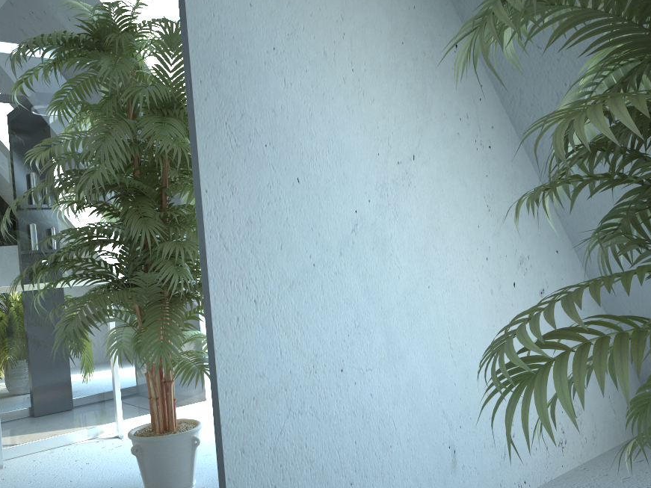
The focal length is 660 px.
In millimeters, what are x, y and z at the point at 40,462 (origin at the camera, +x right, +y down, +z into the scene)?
(-555, 427, 1286)

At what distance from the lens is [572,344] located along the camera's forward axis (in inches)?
99.7

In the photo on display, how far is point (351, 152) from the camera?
186cm

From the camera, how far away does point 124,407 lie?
1.40 meters

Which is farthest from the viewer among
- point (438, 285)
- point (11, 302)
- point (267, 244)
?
point (438, 285)

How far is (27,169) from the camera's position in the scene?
4.30ft

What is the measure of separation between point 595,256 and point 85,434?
6.48 feet

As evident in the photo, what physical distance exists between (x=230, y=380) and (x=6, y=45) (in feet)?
2.80

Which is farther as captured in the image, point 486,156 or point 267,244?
point 486,156

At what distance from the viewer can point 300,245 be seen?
171cm

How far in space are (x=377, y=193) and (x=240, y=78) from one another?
1.71 feet

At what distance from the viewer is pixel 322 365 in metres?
1.74

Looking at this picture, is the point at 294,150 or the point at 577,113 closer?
the point at 577,113

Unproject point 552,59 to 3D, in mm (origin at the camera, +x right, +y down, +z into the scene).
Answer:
(723, -587, 2116)

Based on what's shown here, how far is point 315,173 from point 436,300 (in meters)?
0.59

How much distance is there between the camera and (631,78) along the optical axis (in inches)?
38.7

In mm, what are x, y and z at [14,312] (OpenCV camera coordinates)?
(-598, 131, 1276)

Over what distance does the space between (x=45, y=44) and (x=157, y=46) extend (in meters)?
0.25

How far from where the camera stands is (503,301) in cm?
227

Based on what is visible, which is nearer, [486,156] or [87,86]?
[87,86]

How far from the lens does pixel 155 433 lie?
144 cm

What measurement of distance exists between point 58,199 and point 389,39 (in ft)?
3.62

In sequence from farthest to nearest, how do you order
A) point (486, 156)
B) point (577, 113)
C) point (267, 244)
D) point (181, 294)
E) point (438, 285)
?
1. point (486, 156)
2. point (438, 285)
3. point (267, 244)
4. point (181, 294)
5. point (577, 113)
